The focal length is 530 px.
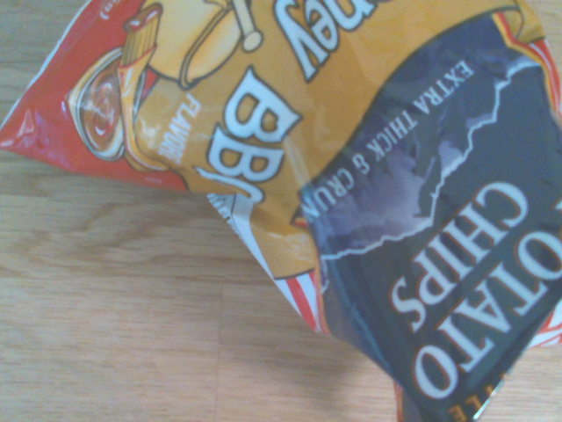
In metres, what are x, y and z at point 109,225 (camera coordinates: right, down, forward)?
(-0.052, 0.006, 0.161)

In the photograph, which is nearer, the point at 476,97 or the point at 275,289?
the point at 476,97

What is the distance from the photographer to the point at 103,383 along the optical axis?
0.160m

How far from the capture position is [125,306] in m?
0.161

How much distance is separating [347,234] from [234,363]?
7.4 cm

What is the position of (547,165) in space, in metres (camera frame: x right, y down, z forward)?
(0.056, -0.008, 0.113)

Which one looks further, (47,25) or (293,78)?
(47,25)

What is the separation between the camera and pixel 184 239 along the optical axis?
164 millimetres

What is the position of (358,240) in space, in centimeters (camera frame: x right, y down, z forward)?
(1.6, 0.7, 11.1)

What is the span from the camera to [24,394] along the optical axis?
0.157 m

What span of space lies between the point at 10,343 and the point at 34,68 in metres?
0.081

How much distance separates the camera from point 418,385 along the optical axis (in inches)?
4.01

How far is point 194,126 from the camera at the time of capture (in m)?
0.118

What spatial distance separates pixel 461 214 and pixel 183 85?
0.065m

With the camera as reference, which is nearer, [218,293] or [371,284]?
[371,284]

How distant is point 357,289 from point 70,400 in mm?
101

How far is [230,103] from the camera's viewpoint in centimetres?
11.5

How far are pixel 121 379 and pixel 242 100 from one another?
96mm

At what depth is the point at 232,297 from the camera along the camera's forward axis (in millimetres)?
166

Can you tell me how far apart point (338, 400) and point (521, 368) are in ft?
0.208

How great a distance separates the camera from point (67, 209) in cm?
15.9
